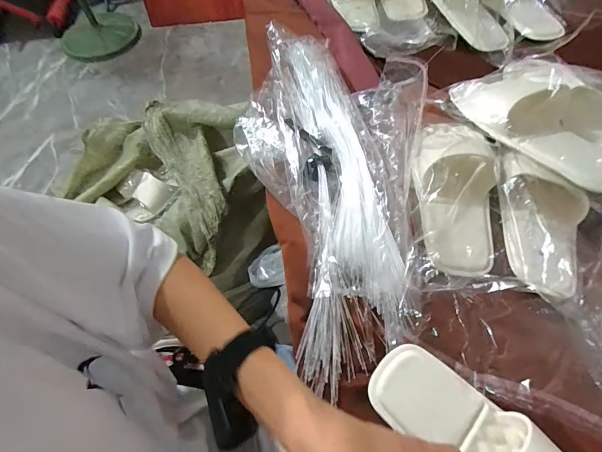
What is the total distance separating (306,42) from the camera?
1.969 ft

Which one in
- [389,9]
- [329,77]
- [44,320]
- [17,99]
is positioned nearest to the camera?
[44,320]

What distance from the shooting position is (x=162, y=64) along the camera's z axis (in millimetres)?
1958

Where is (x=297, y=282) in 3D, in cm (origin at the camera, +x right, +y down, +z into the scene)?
(-0.4, 6.8, 42.6)

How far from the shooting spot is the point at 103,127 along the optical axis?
3.347ft

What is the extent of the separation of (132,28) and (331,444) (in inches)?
99.73

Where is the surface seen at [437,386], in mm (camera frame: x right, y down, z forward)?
(134, 158, 347)

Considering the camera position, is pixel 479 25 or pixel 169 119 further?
pixel 169 119

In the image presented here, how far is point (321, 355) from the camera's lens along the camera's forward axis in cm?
37.3

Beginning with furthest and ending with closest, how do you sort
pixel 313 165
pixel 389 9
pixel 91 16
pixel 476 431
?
pixel 91 16
pixel 389 9
pixel 313 165
pixel 476 431

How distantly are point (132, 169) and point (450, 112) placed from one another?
0.830 metres

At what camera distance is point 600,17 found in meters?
0.574

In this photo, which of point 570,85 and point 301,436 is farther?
point 570,85

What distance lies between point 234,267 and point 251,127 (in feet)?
1.511

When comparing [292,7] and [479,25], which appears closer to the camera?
[479,25]

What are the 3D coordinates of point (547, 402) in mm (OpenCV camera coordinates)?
(213, 152, 305)

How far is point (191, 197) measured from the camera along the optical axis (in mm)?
846

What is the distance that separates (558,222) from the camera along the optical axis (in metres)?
0.426

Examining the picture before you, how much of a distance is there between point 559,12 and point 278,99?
481mm

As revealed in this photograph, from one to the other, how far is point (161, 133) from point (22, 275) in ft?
2.568

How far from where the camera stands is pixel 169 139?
93.0cm

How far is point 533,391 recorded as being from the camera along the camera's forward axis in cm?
31.3

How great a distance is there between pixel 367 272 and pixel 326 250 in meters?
0.054
